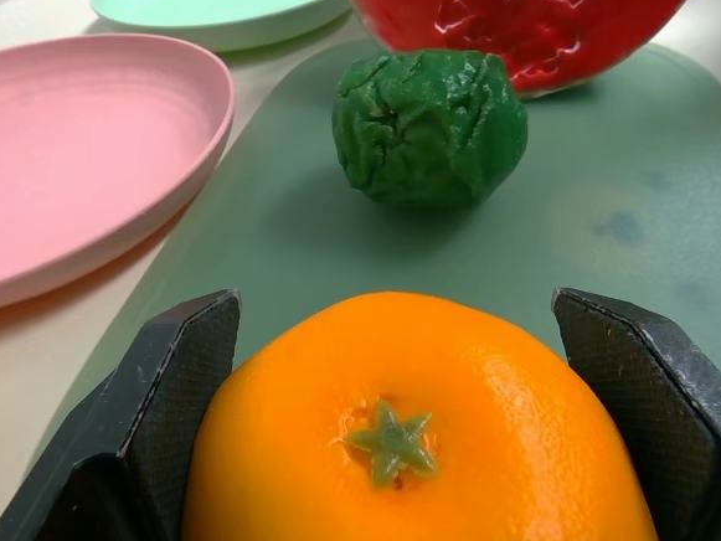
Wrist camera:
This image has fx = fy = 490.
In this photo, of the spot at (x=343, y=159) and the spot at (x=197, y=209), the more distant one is the spot at (x=197, y=209).
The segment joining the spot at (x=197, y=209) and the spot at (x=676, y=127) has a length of 194mm.
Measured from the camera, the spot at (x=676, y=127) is 196mm away.
